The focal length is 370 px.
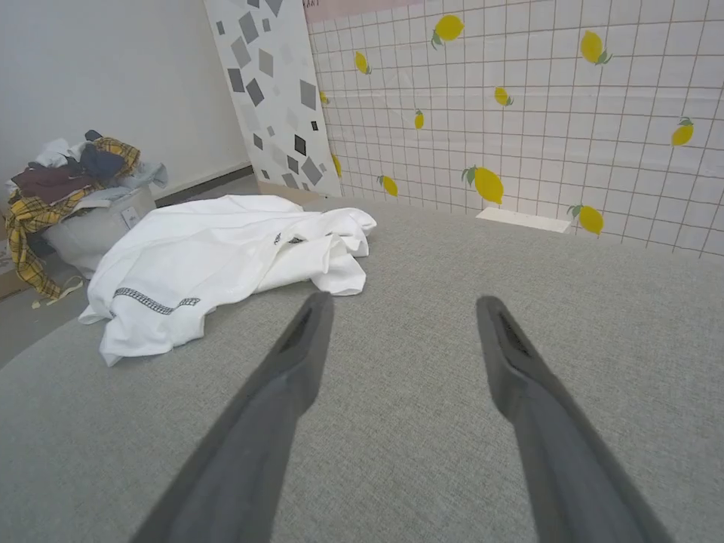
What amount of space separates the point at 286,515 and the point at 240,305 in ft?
0.66

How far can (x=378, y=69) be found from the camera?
100.6 centimetres

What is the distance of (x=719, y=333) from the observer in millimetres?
225

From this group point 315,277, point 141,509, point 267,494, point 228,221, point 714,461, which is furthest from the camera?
point 228,221

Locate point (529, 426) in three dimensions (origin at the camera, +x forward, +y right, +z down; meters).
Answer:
(0.076, 0.035, 0.033)

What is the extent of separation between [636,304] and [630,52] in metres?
0.63

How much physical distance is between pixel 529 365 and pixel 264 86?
150.0cm

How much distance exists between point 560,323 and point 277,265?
0.24 m

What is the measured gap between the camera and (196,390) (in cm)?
27.2

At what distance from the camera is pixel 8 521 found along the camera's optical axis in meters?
0.22

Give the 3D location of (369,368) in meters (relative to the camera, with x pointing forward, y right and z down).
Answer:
(0.253, 0.006, 0.066)

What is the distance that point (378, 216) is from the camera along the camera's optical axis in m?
0.49

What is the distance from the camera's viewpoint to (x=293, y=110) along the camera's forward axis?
4.326ft

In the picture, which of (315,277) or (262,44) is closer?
(315,277)

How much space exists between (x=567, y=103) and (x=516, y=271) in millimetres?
616

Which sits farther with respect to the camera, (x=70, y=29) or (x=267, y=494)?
(x=70, y=29)

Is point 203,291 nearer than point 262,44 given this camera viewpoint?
Yes

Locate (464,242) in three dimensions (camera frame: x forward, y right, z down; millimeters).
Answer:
(387, 109, -31)

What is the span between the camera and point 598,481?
5.9 cm

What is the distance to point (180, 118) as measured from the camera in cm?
182.9

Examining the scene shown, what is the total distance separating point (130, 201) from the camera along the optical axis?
4.368 feet

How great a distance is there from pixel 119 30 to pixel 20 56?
37.5 cm

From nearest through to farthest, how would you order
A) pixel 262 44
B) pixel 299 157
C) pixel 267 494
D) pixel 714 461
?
pixel 267 494 → pixel 714 461 → pixel 262 44 → pixel 299 157
